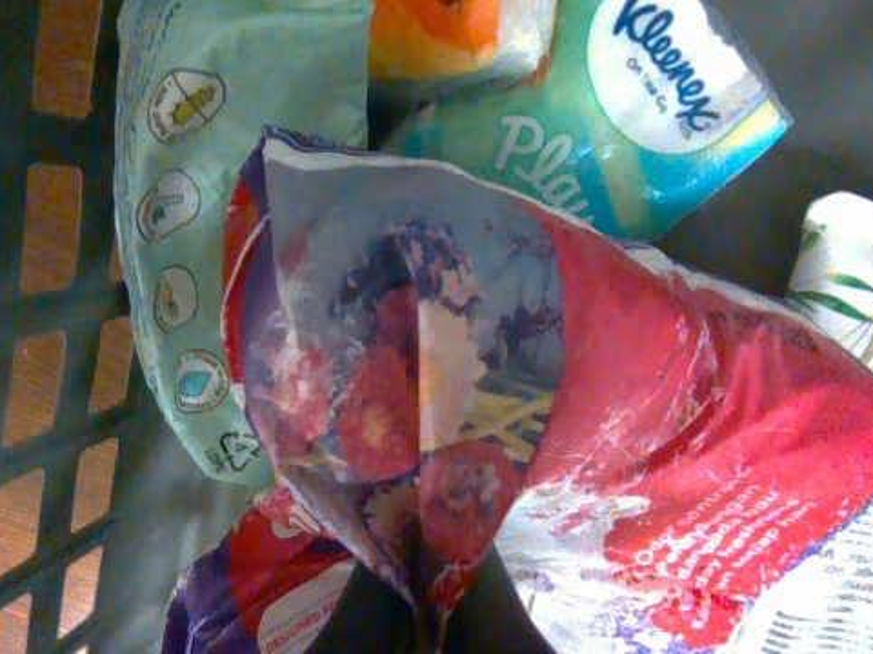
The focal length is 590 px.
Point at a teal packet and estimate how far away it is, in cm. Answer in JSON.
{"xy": [650, 115], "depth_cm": 11.5}
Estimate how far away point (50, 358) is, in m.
0.13
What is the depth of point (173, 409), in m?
0.12
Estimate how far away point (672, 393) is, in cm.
8.0
